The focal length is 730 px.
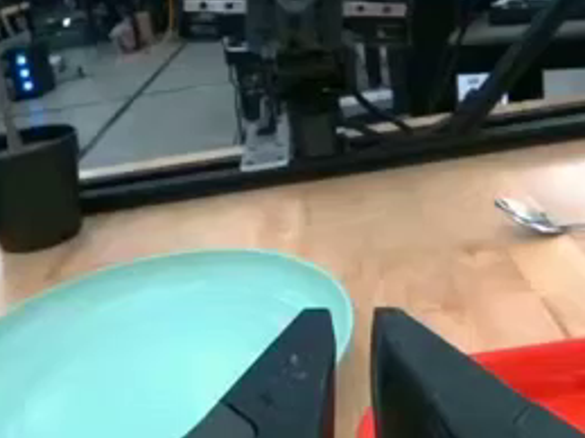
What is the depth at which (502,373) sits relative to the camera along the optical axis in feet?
1.224

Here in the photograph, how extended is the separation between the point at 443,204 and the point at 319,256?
13.1 centimetres

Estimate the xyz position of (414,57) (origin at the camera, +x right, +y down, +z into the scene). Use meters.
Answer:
(0.176, -0.233, 1.062)

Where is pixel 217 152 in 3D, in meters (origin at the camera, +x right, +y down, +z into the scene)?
(-0.086, -0.076, 0.841)

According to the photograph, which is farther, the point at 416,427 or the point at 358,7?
the point at 358,7

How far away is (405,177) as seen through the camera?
71.0 centimetres

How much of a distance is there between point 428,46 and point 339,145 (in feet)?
1.197

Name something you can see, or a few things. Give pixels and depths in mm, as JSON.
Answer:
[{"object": "plate", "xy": [120, 364], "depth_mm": 467}]

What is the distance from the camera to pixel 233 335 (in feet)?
1.566

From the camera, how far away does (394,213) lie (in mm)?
637

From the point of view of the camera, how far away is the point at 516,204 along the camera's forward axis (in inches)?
22.76

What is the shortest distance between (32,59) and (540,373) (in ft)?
19.600

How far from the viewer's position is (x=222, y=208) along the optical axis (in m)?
0.710

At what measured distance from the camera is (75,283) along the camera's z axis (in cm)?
54.0

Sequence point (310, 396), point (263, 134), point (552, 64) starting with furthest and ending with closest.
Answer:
point (552, 64) > point (263, 134) > point (310, 396)

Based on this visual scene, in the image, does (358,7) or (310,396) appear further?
(358,7)

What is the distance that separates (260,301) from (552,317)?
0.622 ft

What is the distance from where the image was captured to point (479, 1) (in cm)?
105.6
